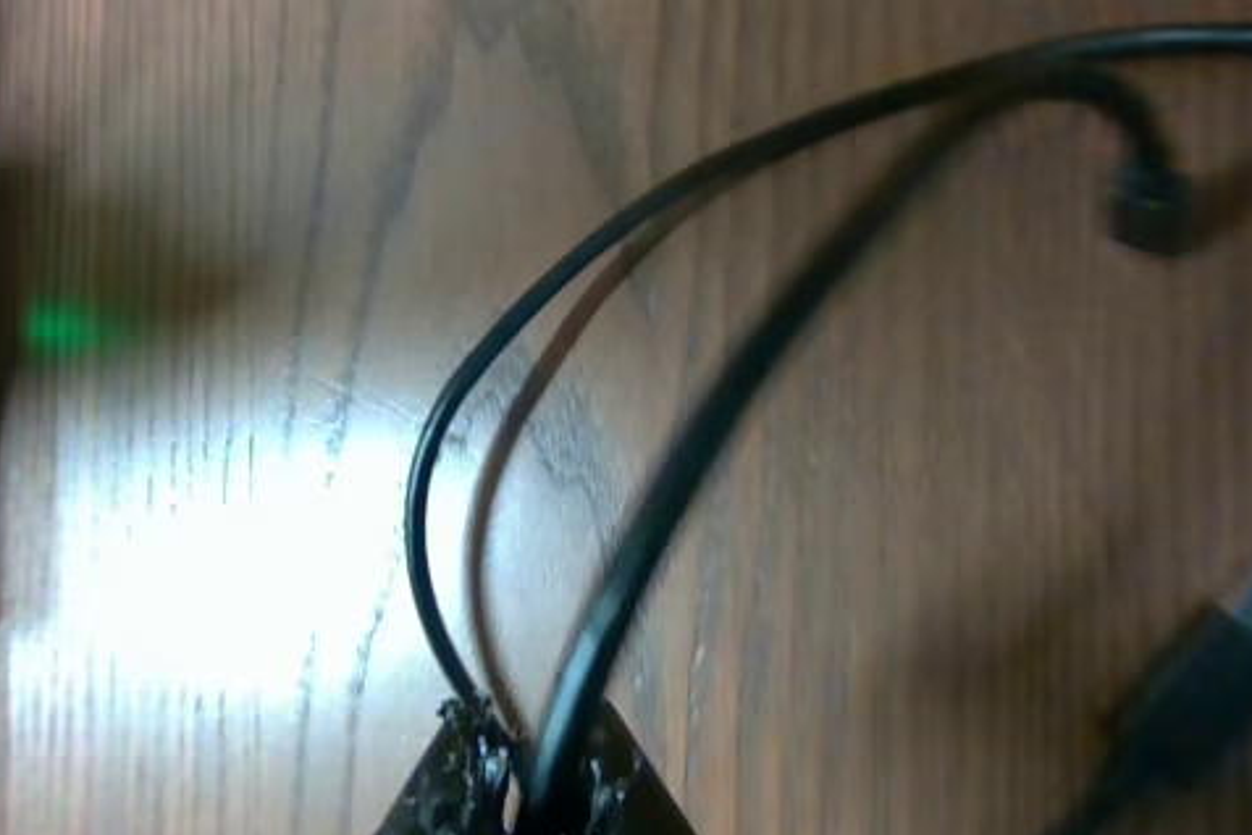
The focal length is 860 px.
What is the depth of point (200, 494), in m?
0.216
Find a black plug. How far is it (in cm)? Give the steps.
Location: (1153, 200)
Edge pixels: (1153, 166), (1153, 253)
Size in pixels = 253 − 166 = 87 px
True size ≈ 1.5 cm
Depth = focal length × true size ÷ size in pixels = 860 × 1.5 ÷ 87 = 14.8 cm
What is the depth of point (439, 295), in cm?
19.6
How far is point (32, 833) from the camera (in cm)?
23.1
